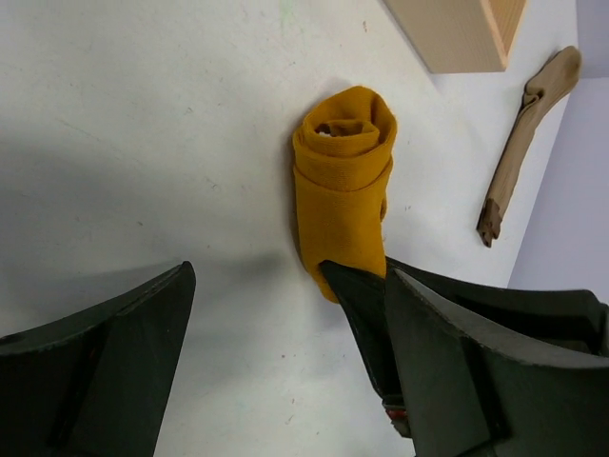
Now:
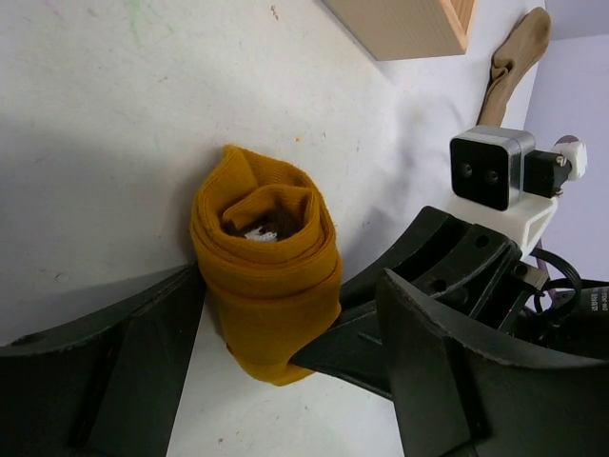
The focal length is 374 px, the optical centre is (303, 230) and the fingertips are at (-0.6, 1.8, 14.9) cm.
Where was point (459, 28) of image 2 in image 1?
[501, 49]
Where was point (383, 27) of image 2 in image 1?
[440, 45]
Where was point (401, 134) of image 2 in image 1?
[443, 138]
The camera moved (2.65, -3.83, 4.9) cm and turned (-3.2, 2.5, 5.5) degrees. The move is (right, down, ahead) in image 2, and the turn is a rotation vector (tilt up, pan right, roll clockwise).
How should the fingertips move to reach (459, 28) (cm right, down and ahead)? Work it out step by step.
In image 1: (501, 49)
Lens distortion: small
Without the rotation = (501, 49) rotated by (3.2, -2.5, -5.5) degrees = (467, 9)
Shift in y = 9 − 28 = -19 px
Pixels from centre = 9 − 230 = -221 px
Depth = (focal length × move down − pixels from centre × move ahead) ÷ shift = (374 × (-3.83) − (-221) × 4.9) ÷ (-19) = (-1432.42 − (-1082.9)) ÷ (-19) = -349.52 ÷ (-19) = 18.4 cm
Right of the camera ≈ 7.8 cm
Down from the camera ≈ -10.1 cm
From the fingertips = (right, down, depth) − fingertips = (7.8, -10.1, 18.4) − (-0.6, 1.8, 14.9) = (8.4, -11.9, 3.5) cm
Between the fingers? no
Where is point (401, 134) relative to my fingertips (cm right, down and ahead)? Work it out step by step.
In image 1: (443, 138)
Lens distortion: small
Without the rotation = (443, 138) rotated by (3.2, -2.5, -5.5) degrees = (416, 105)
Shift in y = 105 − 134 = -29 px
Pixels from centre = 105 − 230 = -125 px
Depth = (focal length × move down − pixels from centre × move ahead) ÷ shift = (374 × (-3.83) − (-125) × 4.9) ÷ (-29) = (-1432.42 − (-612.5)) ÷ (-29) = -819.92 ÷ (-29) = 28.3 cm
Right of the camera = (x − centre x) × depth ÷ focal length = (401 − 303) × 28.3 ÷ 374 = 7.4 cm
Down from the camera = (y − centre y) × depth ÷ focal length = (134 − 230) × 28.3 ÷ 374 = -7.3 cm
From the fingertips = (right, down, depth) − fingertips = (7.4, -7.3, 28.3) − (-0.6, 1.8, 14.9) = (8.0, -9.1, 13.4) cm
Between the fingers? no
